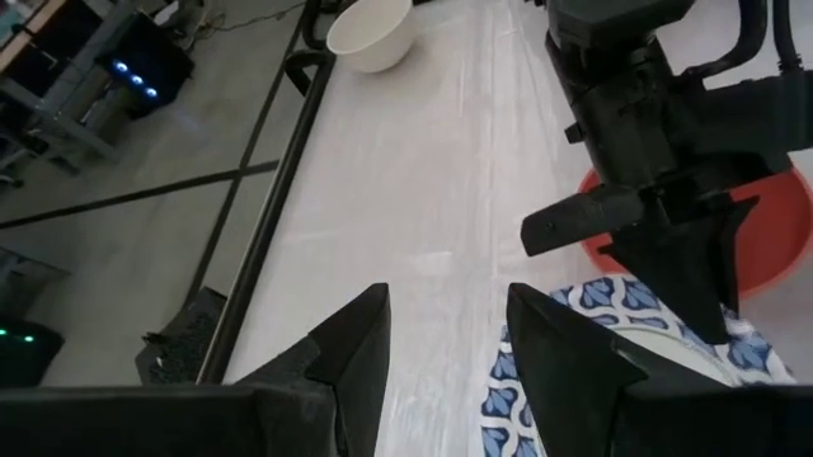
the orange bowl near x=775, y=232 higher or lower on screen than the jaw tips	higher
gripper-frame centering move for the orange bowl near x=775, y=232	right: 23.5 centimetres / down: 3.9 centimetres
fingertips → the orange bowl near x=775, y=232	28.8 centimetres
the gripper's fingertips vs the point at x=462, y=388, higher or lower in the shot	higher
